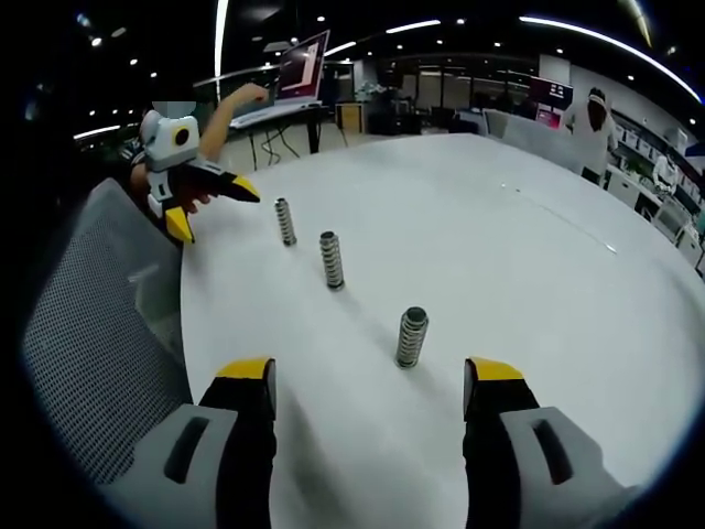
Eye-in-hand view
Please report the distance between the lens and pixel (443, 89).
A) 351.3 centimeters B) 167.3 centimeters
A
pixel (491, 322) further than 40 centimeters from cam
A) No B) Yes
A
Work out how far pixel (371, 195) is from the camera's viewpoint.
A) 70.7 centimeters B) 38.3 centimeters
B
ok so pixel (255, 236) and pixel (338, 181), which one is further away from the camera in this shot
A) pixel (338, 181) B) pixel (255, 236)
A
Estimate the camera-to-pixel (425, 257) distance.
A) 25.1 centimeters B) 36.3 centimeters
A
